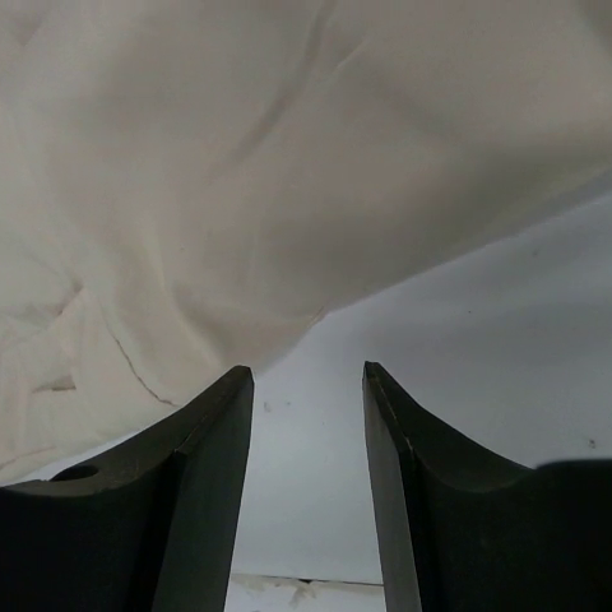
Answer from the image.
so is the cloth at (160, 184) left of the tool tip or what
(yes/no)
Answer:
yes
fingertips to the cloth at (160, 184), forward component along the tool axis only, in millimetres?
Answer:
71 mm
